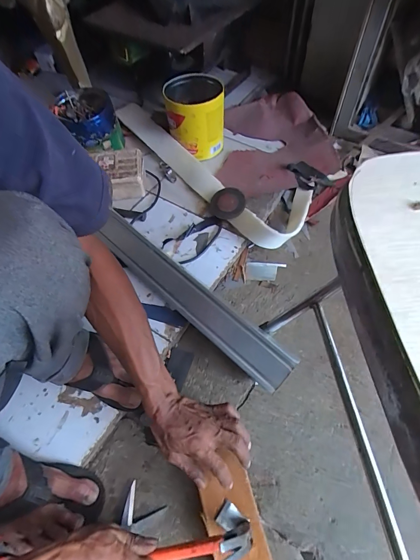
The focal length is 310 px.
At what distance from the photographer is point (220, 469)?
0.423 metres

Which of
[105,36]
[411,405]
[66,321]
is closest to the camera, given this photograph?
[411,405]

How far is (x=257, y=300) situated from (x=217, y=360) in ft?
0.505

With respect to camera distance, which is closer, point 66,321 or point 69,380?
point 66,321

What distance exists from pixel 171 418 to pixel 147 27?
2.994 feet

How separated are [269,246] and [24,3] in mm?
779

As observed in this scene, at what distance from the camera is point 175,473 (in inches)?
20.01

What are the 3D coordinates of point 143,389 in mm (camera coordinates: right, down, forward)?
(-95, 158, 449)

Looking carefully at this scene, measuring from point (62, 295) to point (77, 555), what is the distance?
0.329 m

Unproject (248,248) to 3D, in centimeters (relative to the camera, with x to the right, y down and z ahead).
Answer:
(8.8, -7.3, 72.4)

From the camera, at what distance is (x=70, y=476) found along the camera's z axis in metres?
0.488

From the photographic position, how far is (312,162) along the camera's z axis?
2.839ft

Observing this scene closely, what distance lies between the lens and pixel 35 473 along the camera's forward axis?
0.471 m

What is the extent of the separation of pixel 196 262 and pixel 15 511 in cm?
51.1

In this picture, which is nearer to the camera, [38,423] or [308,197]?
[38,423]

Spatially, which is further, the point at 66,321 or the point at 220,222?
the point at 220,222

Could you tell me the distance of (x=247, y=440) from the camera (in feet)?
1.518

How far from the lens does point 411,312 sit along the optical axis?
179 mm

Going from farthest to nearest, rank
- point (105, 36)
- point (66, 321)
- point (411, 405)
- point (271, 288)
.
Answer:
point (105, 36)
point (271, 288)
point (66, 321)
point (411, 405)

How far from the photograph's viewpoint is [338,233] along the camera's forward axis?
9.30 inches

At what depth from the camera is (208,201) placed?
77.6 centimetres

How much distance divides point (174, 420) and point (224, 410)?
7.6 centimetres

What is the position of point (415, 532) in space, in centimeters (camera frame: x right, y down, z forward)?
(29.9, 36.7, 45.5)
